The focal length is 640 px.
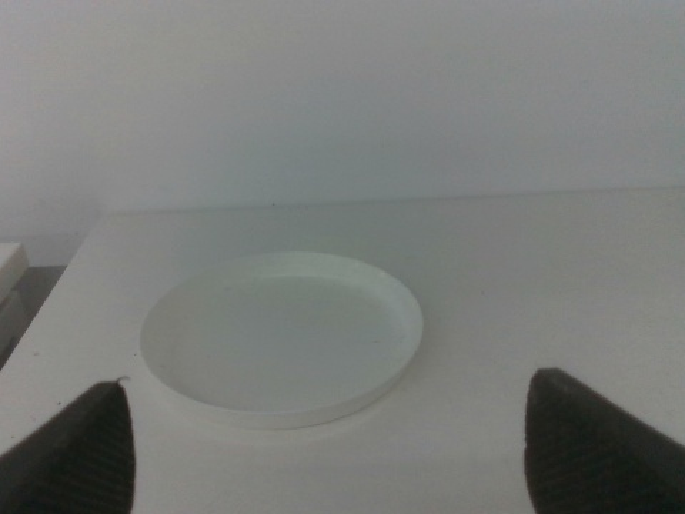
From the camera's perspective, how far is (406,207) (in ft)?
2.027

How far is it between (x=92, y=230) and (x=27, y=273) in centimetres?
7.3

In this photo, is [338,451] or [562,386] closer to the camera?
[562,386]

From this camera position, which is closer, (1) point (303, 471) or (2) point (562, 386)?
(2) point (562, 386)

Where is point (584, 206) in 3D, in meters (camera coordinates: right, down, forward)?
(0.222, -0.047, 0.606)

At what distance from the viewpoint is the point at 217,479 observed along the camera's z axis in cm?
32.7

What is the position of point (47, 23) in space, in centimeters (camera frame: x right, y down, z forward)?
(-24.7, -19.6, 53.5)

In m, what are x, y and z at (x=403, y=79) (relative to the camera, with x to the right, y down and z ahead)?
(0.054, -0.158, 0.577)

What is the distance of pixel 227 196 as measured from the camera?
0.622 m

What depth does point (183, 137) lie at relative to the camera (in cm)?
59.0

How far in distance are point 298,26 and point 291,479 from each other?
1.248 feet

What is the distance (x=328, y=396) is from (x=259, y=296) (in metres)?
0.125

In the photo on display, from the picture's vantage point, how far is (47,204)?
615 mm

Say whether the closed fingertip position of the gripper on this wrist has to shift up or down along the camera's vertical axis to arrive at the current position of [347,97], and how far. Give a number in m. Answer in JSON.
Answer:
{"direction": "up", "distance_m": 0.172}

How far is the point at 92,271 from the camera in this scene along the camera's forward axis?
524 millimetres

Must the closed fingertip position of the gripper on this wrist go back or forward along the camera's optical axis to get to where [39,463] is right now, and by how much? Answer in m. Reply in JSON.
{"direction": "back", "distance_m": 0.034}

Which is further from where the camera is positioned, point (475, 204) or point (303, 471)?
point (475, 204)

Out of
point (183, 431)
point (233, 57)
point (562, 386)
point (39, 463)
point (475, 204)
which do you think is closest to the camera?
point (39, 463)

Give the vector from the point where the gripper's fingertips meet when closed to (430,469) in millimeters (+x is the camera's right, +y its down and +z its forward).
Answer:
(46, 79, 212)

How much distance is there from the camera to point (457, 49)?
22.32 inches

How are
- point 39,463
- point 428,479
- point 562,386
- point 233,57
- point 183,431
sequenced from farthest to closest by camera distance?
point 233,57 → point 183,431 → point 428,479 → point 562,386 → point 39,463

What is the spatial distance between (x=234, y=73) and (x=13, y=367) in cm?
30.3

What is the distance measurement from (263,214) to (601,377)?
1.104ft

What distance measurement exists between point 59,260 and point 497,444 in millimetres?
485

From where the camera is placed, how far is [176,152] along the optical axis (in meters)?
0.597

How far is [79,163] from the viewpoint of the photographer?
59.6cm

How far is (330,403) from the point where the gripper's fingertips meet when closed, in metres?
0.232
